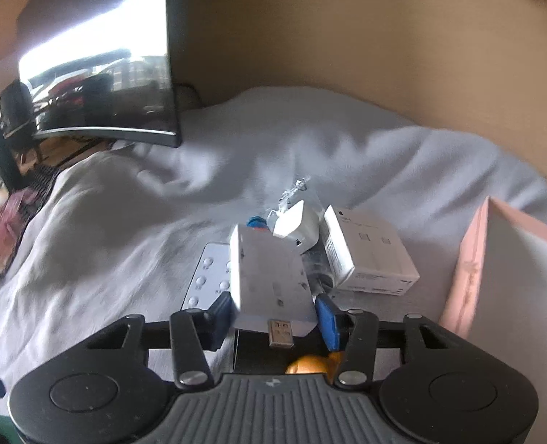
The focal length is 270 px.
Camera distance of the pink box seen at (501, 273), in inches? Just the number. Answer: 7.0
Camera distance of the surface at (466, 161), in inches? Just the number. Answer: 8.3
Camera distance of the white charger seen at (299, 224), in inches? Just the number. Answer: 8.0
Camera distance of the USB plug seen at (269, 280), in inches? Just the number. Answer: 5.6
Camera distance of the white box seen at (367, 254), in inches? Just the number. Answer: 7.1
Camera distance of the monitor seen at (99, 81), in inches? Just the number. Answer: 11.5
